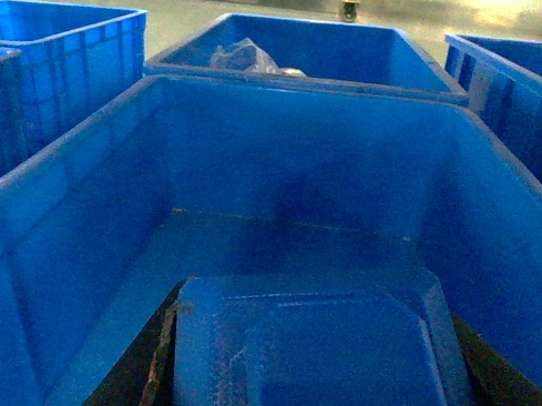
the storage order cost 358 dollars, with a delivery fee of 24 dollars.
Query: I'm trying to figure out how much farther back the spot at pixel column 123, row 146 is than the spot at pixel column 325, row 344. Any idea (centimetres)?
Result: 30.4 cm
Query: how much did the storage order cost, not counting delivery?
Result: 358 dollars
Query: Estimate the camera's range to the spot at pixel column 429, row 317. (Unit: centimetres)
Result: 7.5 cm
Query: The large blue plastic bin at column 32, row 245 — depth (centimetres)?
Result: 25.9 cm
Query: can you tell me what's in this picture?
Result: a blue object sits between dark gripper fingers in front of an empty-looking blue bin, with more blue bins around it.
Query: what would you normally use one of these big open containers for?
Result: it's normally used for storing or carrying things.
